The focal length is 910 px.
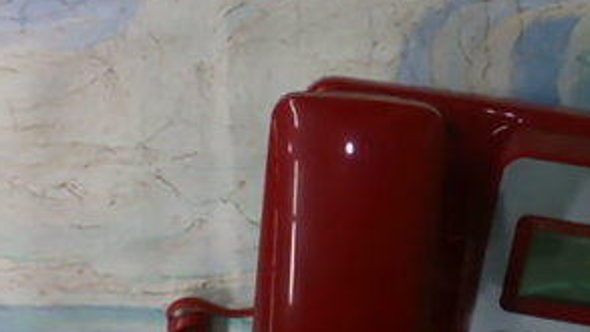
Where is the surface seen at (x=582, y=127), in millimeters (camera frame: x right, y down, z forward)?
(85, -11, 265)

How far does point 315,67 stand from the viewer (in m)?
0.33

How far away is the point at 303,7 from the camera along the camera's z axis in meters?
0.32

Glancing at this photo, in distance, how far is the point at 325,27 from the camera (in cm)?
32.3

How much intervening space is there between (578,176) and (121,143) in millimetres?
164

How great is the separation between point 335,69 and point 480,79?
0.171 feet

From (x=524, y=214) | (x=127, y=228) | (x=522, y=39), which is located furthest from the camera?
(x=127, y=228)

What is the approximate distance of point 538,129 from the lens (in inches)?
10.46

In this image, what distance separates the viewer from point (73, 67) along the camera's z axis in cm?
33.3

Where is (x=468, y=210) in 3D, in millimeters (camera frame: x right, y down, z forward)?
(52, 13, 273)

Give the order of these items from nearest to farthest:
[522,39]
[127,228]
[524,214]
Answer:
[524,214] → [522,39] → [127,228]

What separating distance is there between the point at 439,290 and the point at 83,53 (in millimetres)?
153

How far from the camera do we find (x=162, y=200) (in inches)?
13.22

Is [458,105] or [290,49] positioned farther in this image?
[290,49]

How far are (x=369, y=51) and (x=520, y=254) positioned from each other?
95 millimetres

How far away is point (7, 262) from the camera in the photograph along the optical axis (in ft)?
1.13

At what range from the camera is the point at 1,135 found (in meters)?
0.34

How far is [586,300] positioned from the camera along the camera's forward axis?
0.27 metres

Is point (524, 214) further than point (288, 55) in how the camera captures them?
No

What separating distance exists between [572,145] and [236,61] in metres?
0.13

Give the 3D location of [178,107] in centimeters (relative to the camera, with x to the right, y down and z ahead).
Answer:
(-4.2, -2.1, 33.2)

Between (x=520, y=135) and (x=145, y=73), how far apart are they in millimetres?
140
